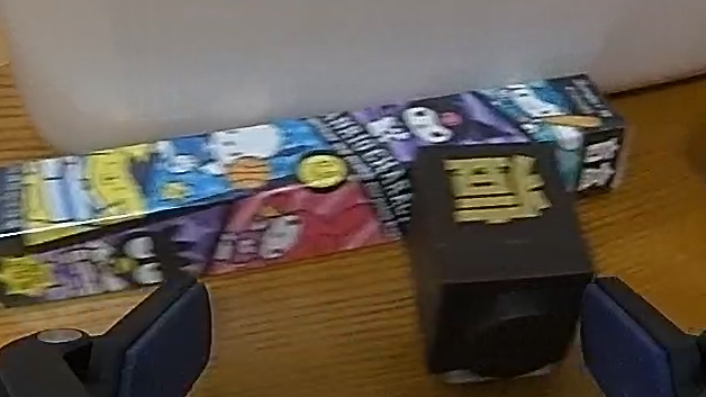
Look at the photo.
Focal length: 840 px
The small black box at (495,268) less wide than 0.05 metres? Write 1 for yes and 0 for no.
1
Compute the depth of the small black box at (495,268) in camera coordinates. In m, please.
0.156 metres.
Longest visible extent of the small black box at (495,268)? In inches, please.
2.0 inches.
